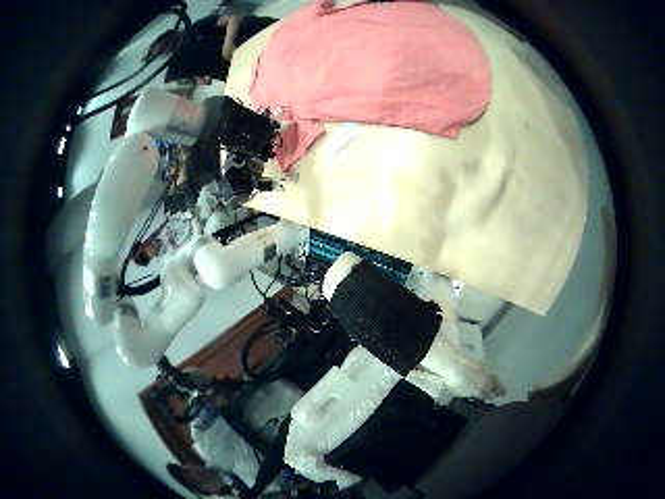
How far from the camera would you say the point at (337,117) is? In inches, please.

10.3

Of the point at (217,366) and the point at (200,154), is the latter farther from the camera? (Y/N)

Y.

please estimate depth for the point at (210,325)
In inches, please.

48.6

Now determine: the point at (377,252) or the point at (387,211), which is farther from the camera?

point at (377,252)

Report the depth value at the point at (291,377). In inches, please.

19.3

Distance of the point at (291,377) relative to the point at (210,325)? In inches, please.

51.6

What is the direct line distance between the point at (200,154) and the point at (377,252)? In inches, please.

93.6

